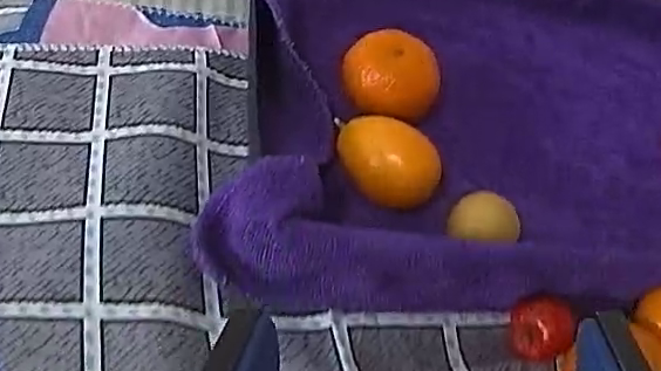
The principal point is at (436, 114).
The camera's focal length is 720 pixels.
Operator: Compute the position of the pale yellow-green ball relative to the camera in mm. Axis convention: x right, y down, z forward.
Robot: (20, 28, 259)
